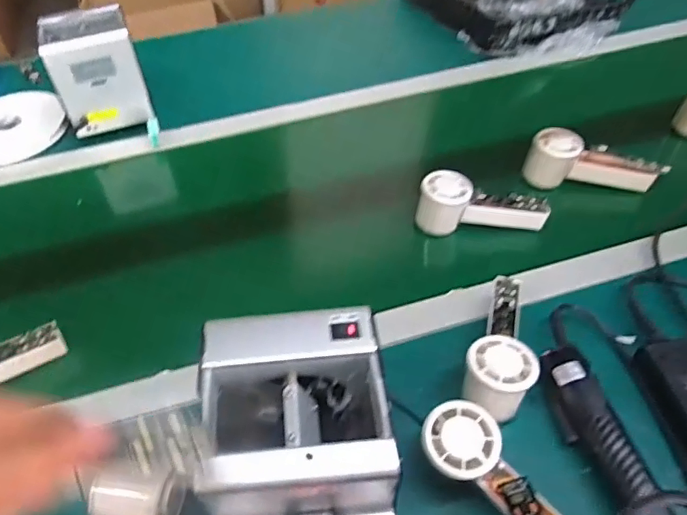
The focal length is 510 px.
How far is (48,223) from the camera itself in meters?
0.847

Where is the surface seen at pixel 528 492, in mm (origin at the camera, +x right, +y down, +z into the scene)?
(132, 169, 370)

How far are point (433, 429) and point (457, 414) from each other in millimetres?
23

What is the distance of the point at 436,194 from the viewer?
61.0 centimetres

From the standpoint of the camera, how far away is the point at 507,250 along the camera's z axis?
0.702 metres

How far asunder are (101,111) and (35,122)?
152 mm

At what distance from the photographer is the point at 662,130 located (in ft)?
2.657

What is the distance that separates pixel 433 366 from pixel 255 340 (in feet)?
0.701

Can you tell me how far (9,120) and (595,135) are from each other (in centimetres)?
96.3

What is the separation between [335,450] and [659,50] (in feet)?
4.187

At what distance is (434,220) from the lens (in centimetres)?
63.3

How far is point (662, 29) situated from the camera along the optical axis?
0.993 meters

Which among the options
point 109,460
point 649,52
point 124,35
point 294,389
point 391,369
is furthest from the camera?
point 649,52

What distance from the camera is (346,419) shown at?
0.409 metres

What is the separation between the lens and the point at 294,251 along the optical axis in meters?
0.652

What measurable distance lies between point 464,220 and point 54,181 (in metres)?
0.639

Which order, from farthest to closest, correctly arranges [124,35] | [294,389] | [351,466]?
[124,35], [294,389], [351,466]

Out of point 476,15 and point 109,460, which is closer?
point 109,460

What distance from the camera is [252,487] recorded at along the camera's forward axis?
0.295 metres

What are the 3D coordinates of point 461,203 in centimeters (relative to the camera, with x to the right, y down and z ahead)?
(13.7, -6.2, 61.0)

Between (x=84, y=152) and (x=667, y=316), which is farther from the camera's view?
(x=84, y=152)

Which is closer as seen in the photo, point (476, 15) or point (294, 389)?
point (294, 389)

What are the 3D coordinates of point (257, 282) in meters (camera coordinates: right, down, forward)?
(-0.111, 0.033, 0.642)
